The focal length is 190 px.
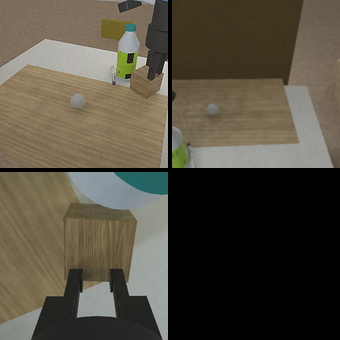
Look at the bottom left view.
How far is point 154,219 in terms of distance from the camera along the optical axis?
8.89 inches

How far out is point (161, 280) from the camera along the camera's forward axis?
10.41 inches

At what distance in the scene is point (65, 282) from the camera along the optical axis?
0.890ft

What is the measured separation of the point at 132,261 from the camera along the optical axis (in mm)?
253

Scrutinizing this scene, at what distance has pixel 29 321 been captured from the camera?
0.31m

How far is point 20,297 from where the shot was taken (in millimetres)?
285

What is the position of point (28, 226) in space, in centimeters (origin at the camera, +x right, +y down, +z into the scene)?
(-6.8, -3.6, 23.6)

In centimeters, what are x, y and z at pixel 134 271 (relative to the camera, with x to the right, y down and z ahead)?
(6.9, 2.1, 26.0)

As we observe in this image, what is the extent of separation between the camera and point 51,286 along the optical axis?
275mm

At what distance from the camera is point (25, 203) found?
224 mm

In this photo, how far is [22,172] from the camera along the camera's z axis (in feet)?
0.69

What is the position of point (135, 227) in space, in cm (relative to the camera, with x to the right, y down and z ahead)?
(4.5, -2.5, 16.5)
